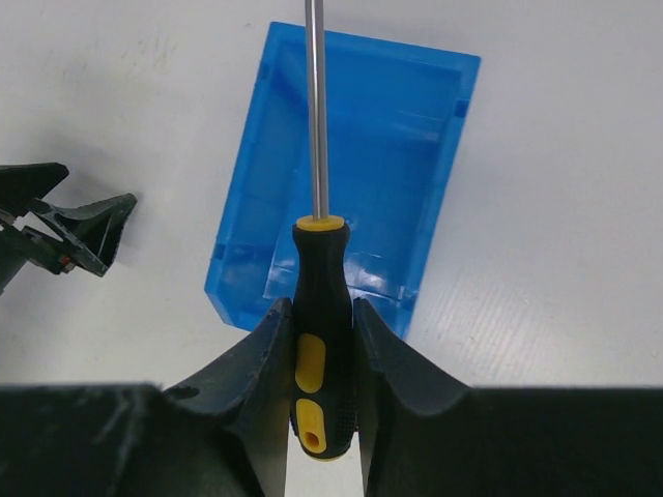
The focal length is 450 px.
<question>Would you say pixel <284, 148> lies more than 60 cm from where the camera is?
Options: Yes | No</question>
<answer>No</answer>
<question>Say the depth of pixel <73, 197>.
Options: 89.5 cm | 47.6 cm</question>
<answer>47.6 cm</answer>
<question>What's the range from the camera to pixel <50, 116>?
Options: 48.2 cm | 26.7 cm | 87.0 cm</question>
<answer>48.2 cm</answer>
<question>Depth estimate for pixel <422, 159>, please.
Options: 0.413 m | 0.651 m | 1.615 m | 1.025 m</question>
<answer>0.413 m</answer>
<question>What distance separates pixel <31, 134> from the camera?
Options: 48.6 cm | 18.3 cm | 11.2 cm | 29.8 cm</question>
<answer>48.6 cm</answer>
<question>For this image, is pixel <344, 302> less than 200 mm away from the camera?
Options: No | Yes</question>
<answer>Yes</answer>
